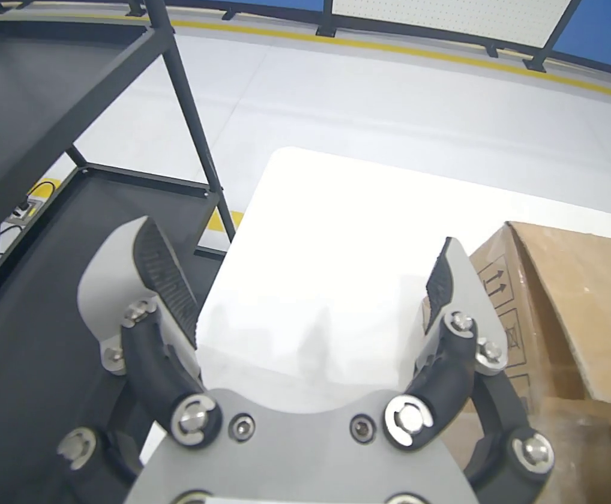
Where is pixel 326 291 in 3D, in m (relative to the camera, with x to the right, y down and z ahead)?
(0.024, 0.045, 0.337)

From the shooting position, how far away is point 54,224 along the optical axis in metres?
0.618

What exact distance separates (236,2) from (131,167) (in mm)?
1581

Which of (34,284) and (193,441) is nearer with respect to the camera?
(193,441)

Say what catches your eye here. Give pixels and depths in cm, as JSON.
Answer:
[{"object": "box", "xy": [589, 309], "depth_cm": 15.3}]

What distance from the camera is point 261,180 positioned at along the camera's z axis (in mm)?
414

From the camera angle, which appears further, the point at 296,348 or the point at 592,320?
the point at 296,348

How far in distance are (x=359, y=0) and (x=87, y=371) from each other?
7.665ft

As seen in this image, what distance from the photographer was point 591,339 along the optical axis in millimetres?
140

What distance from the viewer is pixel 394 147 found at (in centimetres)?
136.2

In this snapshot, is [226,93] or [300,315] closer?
[300,315]

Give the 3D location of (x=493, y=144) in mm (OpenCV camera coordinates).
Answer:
(960, -544, 1400)

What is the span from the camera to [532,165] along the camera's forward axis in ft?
4.402

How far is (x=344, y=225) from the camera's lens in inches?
14.99

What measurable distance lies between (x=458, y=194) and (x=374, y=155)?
0.996m

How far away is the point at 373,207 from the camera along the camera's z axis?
1.297 feet

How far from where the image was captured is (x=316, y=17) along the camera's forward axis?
1831mm

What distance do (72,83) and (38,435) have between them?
0.519 meters
